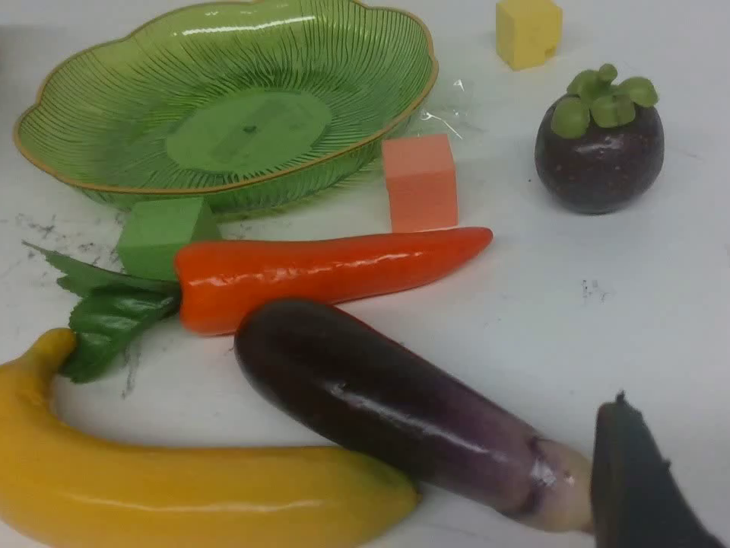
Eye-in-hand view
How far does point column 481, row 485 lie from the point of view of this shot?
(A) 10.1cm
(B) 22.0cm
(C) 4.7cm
(B)

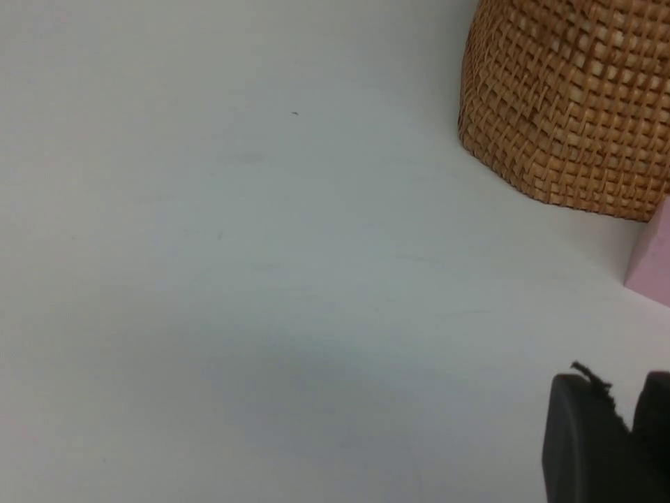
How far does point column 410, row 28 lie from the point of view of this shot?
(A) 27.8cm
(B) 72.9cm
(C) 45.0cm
(C)

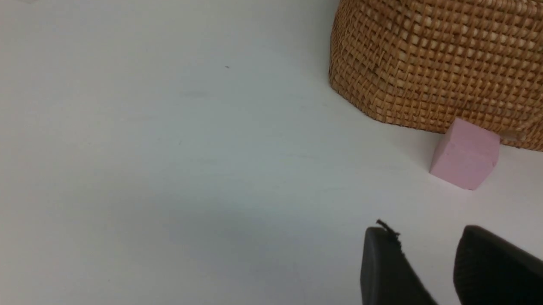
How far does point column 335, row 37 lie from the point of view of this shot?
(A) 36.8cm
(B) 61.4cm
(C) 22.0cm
(A)

